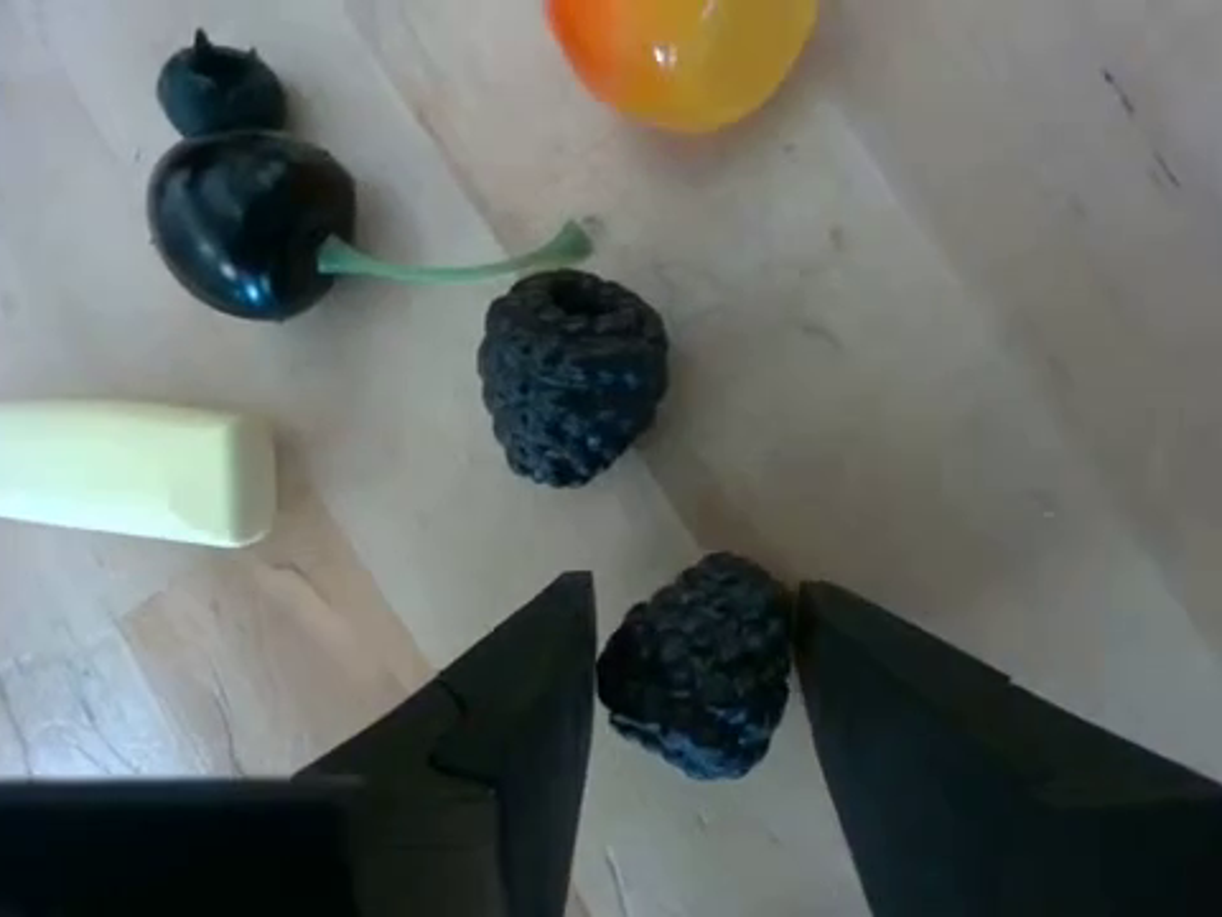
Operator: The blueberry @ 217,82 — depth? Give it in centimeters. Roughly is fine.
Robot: Its depth is about 11 cm.
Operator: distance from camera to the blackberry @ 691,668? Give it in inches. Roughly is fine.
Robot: It's roughly 4 in from the lens.
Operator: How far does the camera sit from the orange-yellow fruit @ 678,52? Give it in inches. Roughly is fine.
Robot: 3 in from the camera.
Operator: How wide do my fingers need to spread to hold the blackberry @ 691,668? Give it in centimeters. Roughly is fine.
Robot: About 2 cm across.
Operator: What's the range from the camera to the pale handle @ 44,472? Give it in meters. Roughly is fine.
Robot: It's about 0.12 m away.
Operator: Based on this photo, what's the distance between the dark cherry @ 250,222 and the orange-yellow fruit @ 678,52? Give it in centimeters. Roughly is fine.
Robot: Close to 6 cm.
